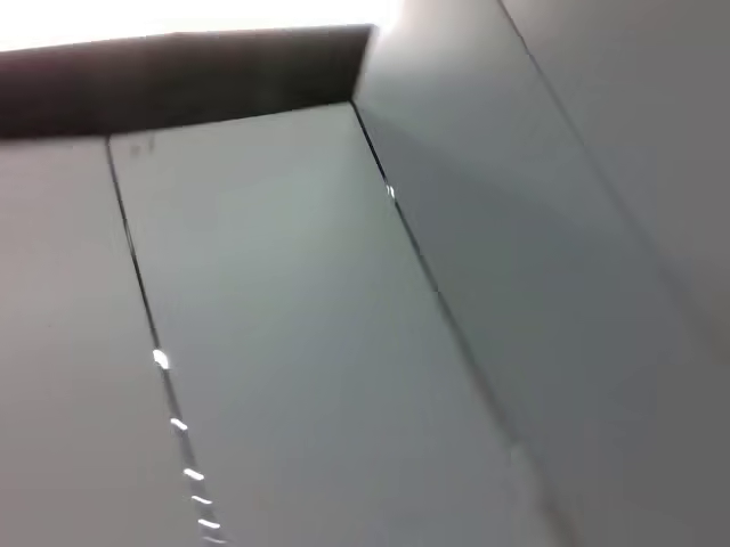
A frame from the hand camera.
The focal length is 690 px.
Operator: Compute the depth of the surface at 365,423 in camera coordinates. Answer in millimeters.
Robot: roughly 938 mm
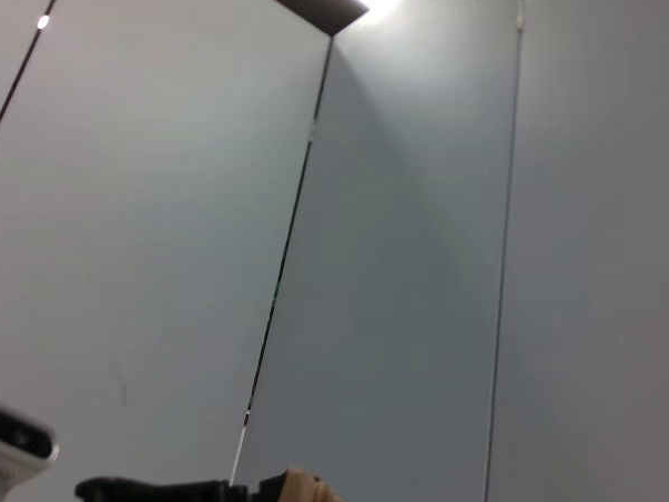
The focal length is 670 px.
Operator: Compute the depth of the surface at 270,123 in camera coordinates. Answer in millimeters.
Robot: roughly 1060 mm
